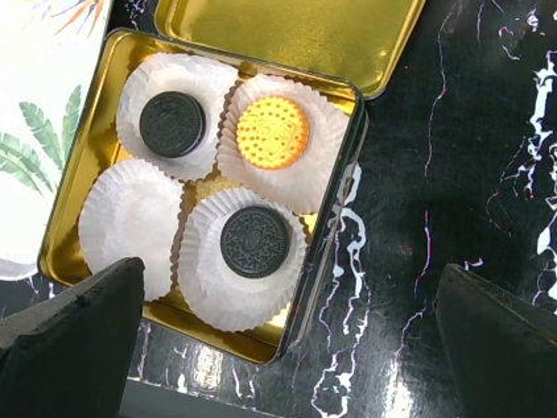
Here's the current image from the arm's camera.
[request] Treating the image as a 2D array with row 0 at the bottom, is the round orange cookie at (272, 135) in a higher-numbered row than the black cookie at (256, 235)?
(A) yes (B) no
[reply] (A) yes
[request] Sliding a ruler held flat across the picture from its top edge downward, which of the round orange cookie at (272, 135) or the black cookie at (256, 235) does the ruler reach first?
(A) the round orange cookie (B) the black cookie
[reply] (A) the round orange cookie
